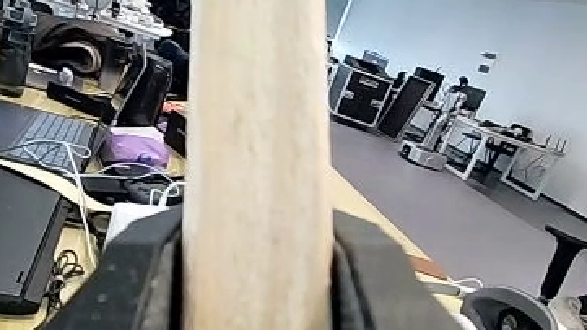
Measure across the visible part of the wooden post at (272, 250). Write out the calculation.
True span ~ 2.2 cm
Opposite edges: (184, 250), (330, 250)
Span in the image = 330 - 184 = 146 px
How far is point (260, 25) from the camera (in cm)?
8.4
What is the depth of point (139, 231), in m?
0.081
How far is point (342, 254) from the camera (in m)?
0.075
